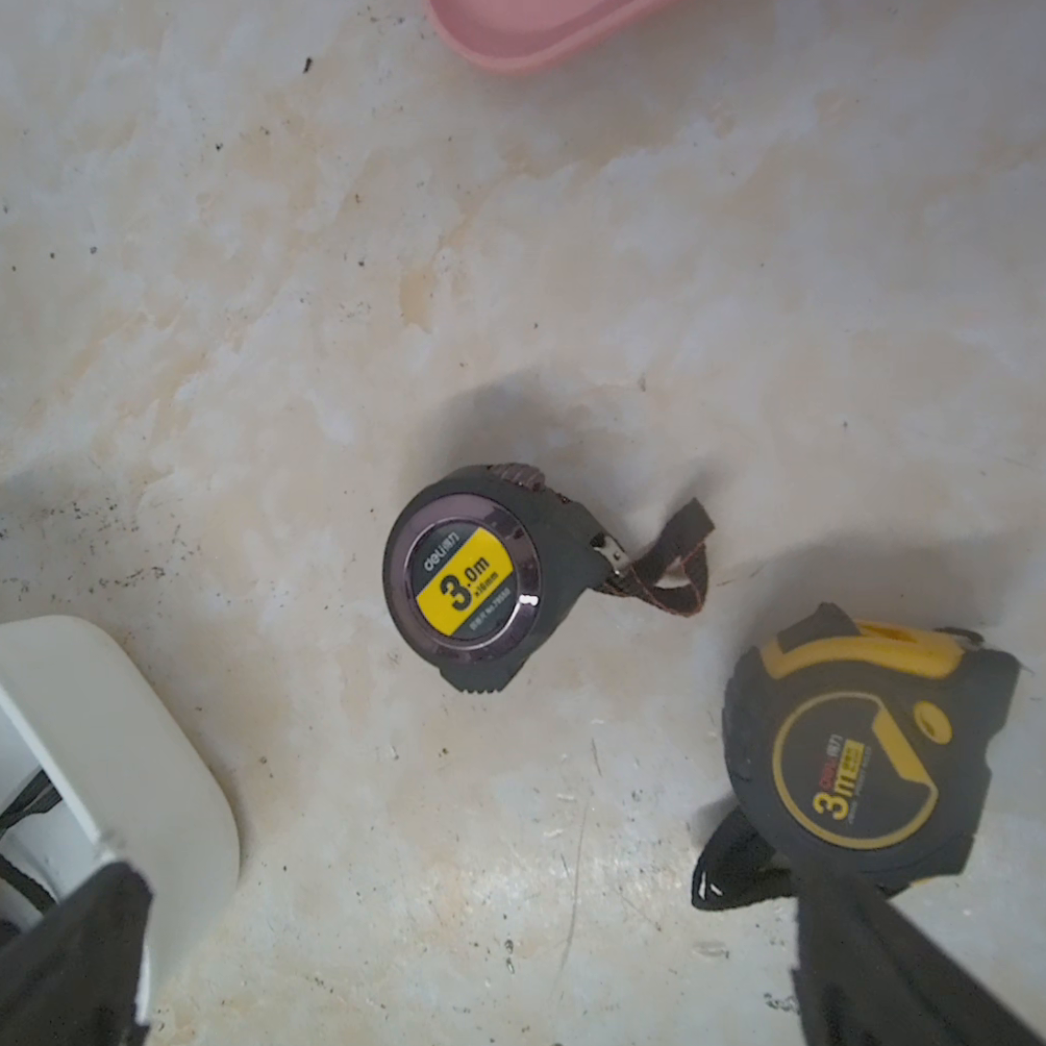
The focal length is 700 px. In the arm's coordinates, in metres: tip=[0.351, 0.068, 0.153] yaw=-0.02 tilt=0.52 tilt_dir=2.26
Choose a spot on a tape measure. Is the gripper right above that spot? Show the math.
Tape measure: pixel (868, 712)
Going straight down, the gripper lands at: (633, 611)
Offset right in the image ≈ 0.063 m
Offset up in the image ≈ -0.010 m
Image right, in the arm's axes = (cos(yaw), sin(yaw)) = (cos(-0.02), sin(-0.02)) = (1.000, -0.020)
Image up, in the arm's axes = (-sin(yaw), cos(yaw)) = (0.020, 1.000)
Move = offset right × image right + offset up × image up = 0.063 × (1.000, -0.020) + (-0.010) × (0.020, 1.000) = (0.063, -0.011) m
Goal = tip + move = (0.351, 0.068) + (0.063, -0.011) = (0.414, 0.057) m
Distance to move = √(0.063² + (-0.011)²) = 0.064 m
Lined up (within 0.02 m)? 0.064 ≥ 0.02, so no
